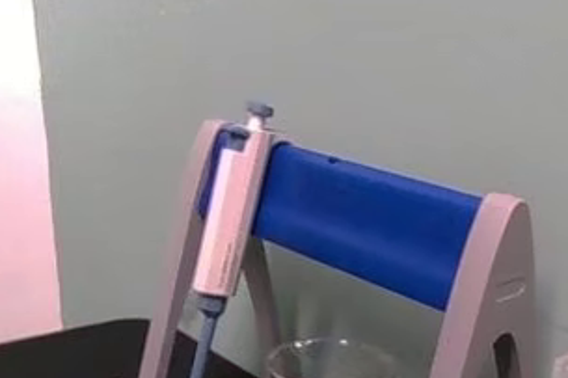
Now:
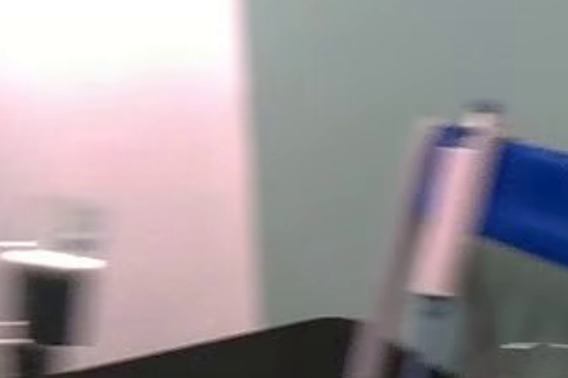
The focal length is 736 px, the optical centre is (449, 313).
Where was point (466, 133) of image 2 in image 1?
[241, 135]
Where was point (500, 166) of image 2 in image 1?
[266, 168]
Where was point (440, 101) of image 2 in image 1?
[227, 103]
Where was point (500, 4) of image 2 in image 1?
[286, 13]
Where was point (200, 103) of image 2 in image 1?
out of view
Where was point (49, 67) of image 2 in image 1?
out of view
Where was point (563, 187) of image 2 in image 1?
[330, 190]
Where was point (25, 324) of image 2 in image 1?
out of view
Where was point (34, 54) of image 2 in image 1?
out of view
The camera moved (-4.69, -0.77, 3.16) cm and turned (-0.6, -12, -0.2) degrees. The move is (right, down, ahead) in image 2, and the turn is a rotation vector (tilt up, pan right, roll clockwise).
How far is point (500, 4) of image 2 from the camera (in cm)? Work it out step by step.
Same point in image 1: (286, 13)
Lens distortion: small
With the camera's turn undone = (286, 13) rotated by (0.6, 12, 0.2) degrees = (443, 11)
Shift in x = 443 − 500 = -57 px
Pixels from centre = 443 − 449 = -6 px
Depth = (focal length × move right − pixels from centre × move ahead) ÷ shift = (736 × (-4.69) − (-6) × 3.16) ÷ (-57) = (-3451.84 − (-18.96)) ÷ (-57) = -3432.88 ÷ (-57) = 60.2 cm
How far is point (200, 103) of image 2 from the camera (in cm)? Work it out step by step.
Same point in image 1: out of view, so can't triangulate
Estimated depth ≈ 98.7 cm
